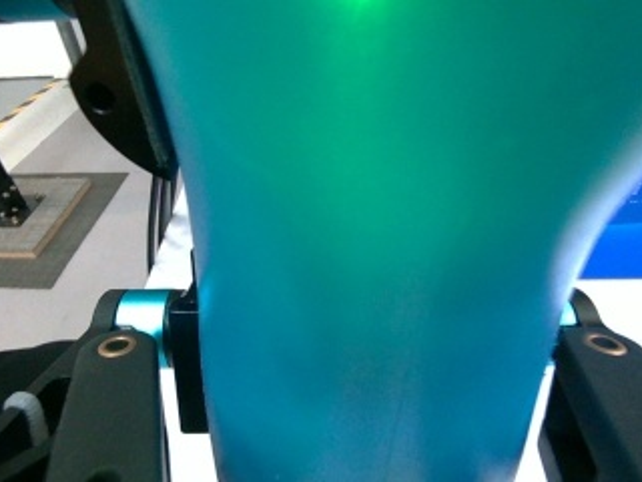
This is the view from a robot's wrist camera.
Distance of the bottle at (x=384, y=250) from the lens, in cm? 4.9 centimeters
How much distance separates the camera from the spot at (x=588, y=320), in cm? 8.6 centimeters
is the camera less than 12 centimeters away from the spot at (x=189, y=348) yes
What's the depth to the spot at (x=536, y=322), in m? 0.059 meters
